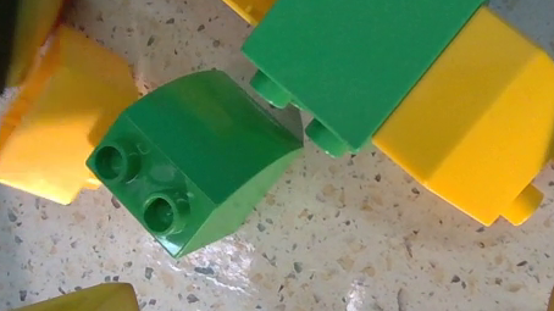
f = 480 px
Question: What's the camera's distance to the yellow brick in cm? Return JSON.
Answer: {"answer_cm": 8.4}

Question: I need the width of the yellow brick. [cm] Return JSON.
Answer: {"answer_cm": 3.1}

